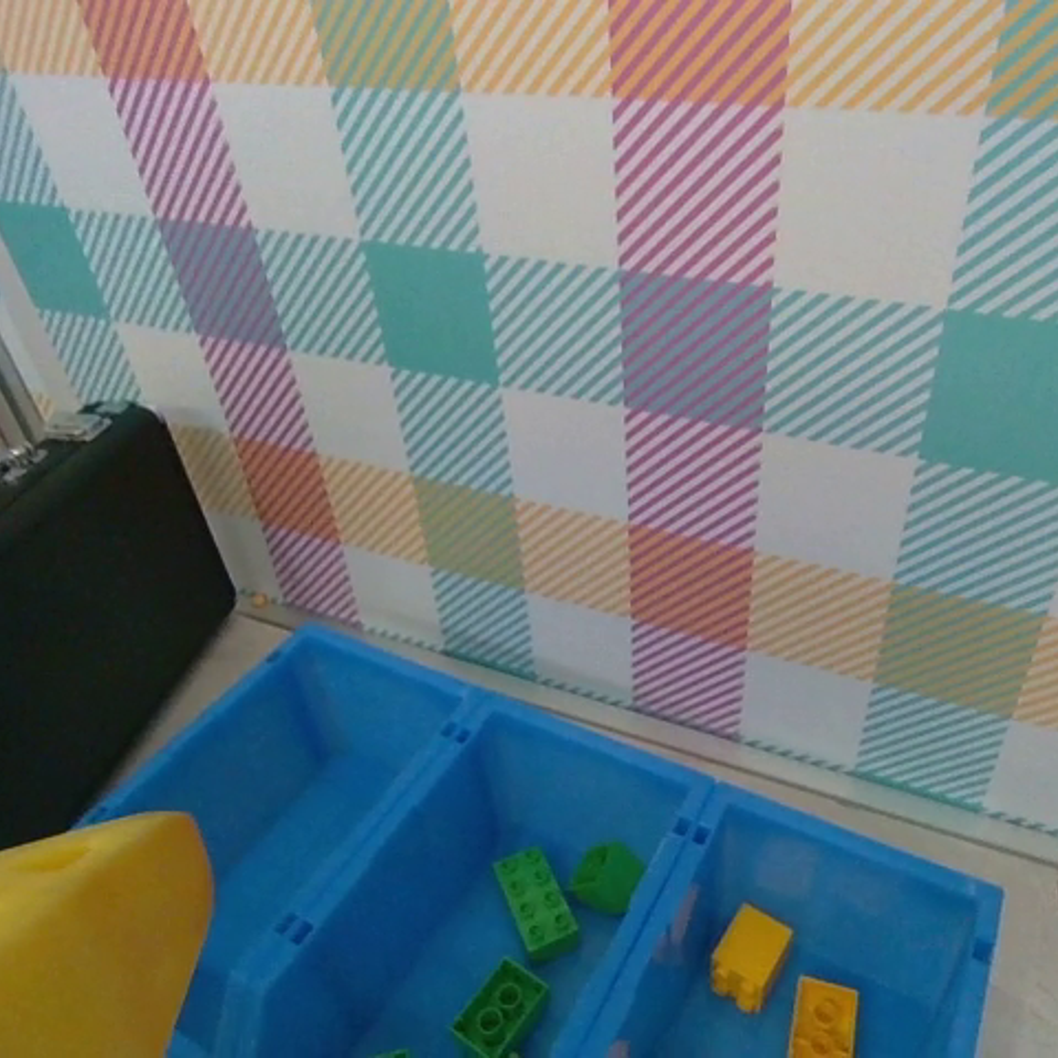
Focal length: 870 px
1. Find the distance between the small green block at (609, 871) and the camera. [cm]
53.2 cm
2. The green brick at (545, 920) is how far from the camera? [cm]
51.4 cm
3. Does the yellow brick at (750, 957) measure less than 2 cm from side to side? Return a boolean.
False
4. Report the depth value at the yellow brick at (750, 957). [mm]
481 mm
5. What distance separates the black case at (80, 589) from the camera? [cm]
57.8 cm
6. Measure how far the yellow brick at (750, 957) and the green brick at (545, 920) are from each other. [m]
0.122 m
